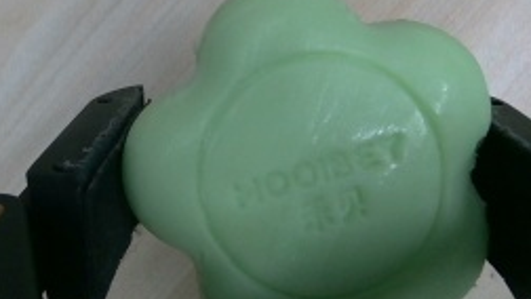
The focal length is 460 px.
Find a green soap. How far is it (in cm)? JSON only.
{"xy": [298, 163], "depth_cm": 7.2}
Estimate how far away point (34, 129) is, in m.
0.147
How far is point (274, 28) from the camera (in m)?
0.073
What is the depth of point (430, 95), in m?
0.074
